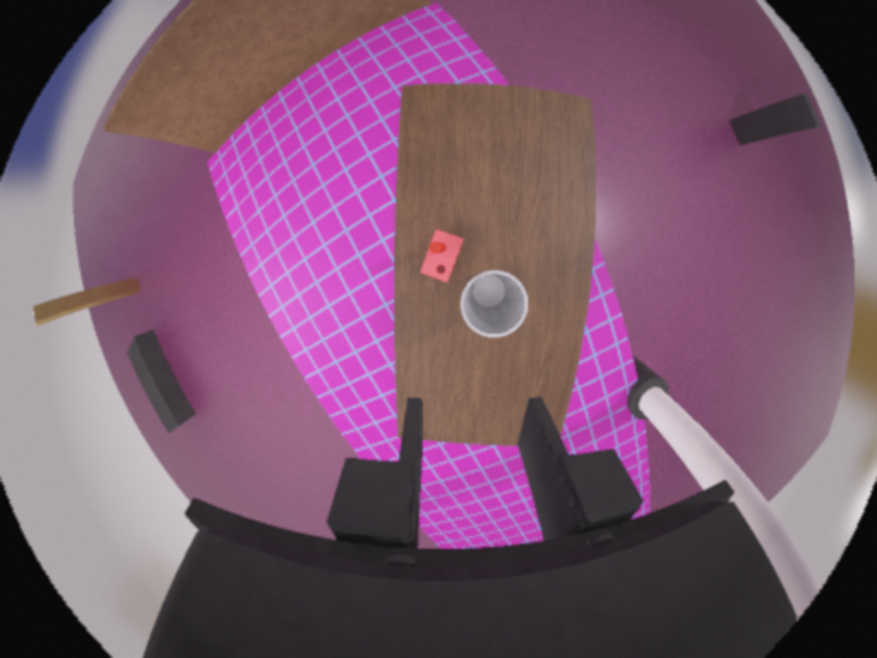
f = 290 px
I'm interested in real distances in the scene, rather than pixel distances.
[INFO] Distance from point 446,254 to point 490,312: 10.3cm
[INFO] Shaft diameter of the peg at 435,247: 1.5cm
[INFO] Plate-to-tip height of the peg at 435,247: 6.6cm
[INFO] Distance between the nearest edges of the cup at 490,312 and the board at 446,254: 3.4cm
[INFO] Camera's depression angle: 73 degrees
